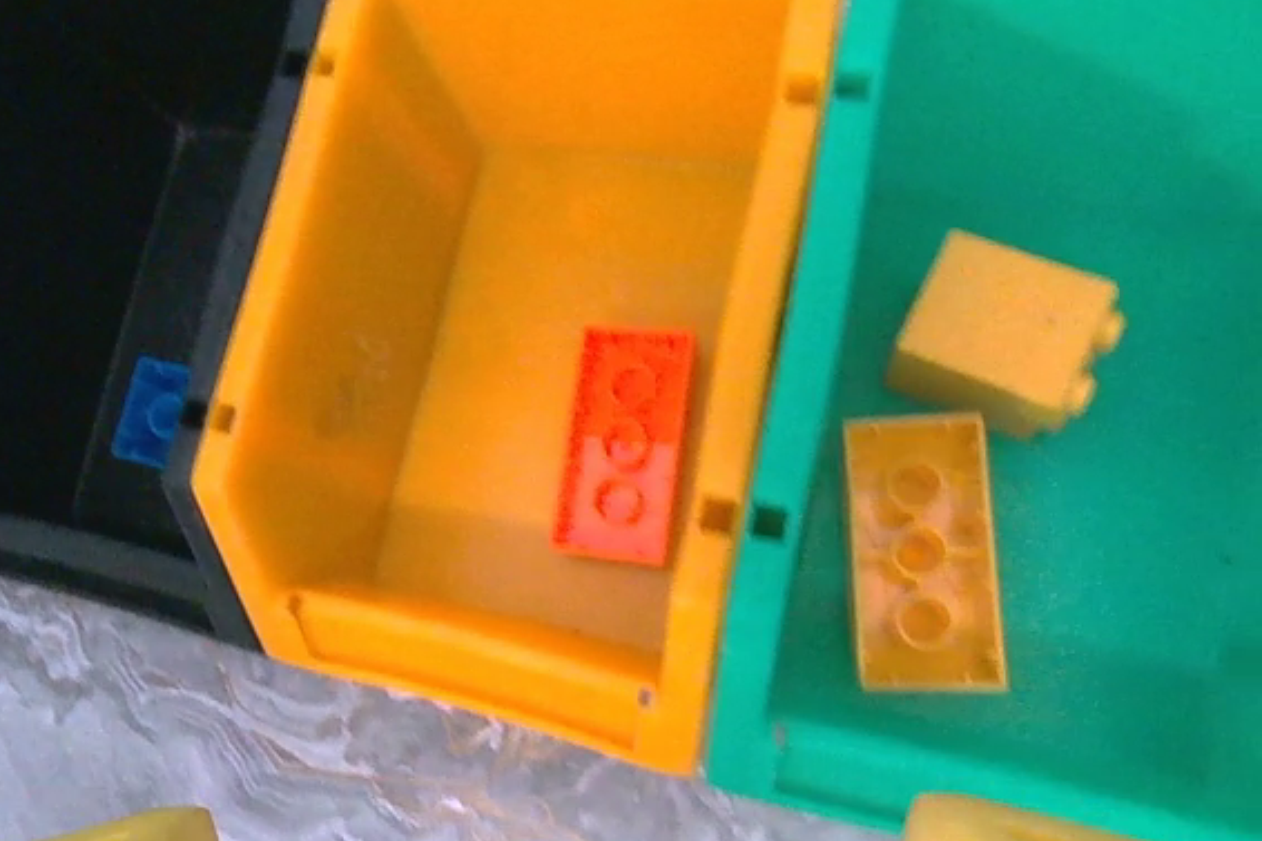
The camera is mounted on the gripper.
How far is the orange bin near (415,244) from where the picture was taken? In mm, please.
246 mm
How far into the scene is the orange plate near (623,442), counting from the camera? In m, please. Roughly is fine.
0.24 m
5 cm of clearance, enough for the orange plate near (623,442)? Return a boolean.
True
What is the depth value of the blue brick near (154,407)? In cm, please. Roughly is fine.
27 cm
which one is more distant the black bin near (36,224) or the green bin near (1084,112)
The black bin
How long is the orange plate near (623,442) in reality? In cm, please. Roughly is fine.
6 cm
